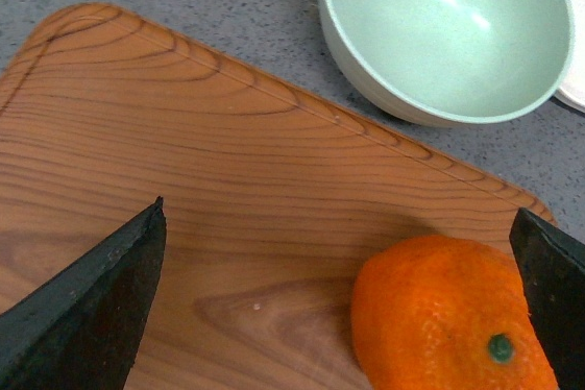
Next target the orange seen at (x=439, y=311): what gripper-frame move gets the fingertips there?
a. 0.037 m to the right, 0.048 m down, 0.012 m forward
b. 0.037 m to the left, 0.048 m down, 0.012 m forward
c. 0.037 m to the left, 0.048 m up, 0.012 m forward
d. 0.037 m to the right, 0.048 m up, 0.012 m forward
a. 0.037 m to the right, 0.048 m down, 0.012 m forward
Robot, is the wooden cutting board seen at (x=113, y=113) under 0.07 m from your finger tips?
a. No
b. Yes
a. No
